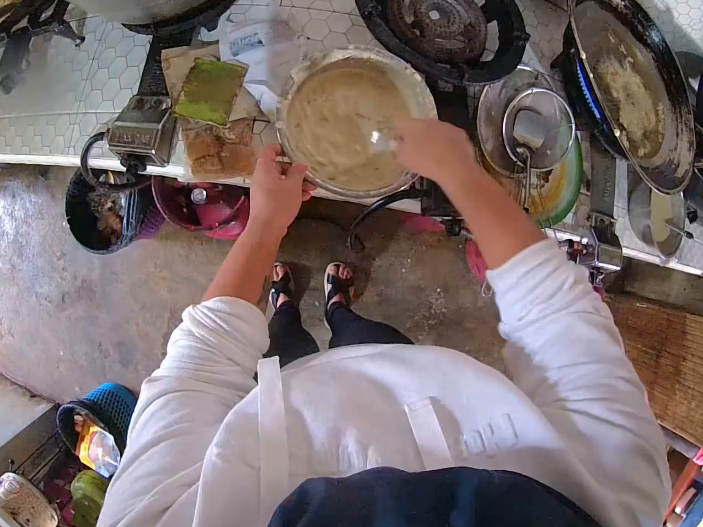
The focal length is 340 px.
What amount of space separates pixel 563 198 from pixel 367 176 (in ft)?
1.43

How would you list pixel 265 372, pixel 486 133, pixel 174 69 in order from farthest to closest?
1. pixel 486 133
2. pixel 174 69
3. pixel 265 372

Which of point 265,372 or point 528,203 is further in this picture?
point 528,203

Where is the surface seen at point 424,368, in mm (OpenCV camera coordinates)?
(64, 90, 277)

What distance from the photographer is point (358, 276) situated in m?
1.26

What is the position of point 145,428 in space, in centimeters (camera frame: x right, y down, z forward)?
(-17.2, 14.9, 22.8)

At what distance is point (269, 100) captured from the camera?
19.96 inches

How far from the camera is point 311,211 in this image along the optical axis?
1.25m

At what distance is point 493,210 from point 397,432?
25.7 cm

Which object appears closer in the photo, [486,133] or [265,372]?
[265,372]

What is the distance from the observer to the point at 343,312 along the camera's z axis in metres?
1.21

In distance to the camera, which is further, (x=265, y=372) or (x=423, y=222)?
(x=423, y=222)

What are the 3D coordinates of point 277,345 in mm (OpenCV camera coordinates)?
(-196, 223, 878)

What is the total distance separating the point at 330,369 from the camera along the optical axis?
28.6 cm

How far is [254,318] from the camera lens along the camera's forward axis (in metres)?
0.36

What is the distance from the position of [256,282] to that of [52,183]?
4.846ft

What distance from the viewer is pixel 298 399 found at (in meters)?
0.25

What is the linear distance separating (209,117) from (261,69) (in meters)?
0.14

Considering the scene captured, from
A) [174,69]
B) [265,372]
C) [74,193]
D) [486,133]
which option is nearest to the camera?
[265,372]

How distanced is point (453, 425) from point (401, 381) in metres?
0.06

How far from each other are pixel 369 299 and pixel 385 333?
142 millimetres

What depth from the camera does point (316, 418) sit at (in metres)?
0.23

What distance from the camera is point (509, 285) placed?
34.1cm
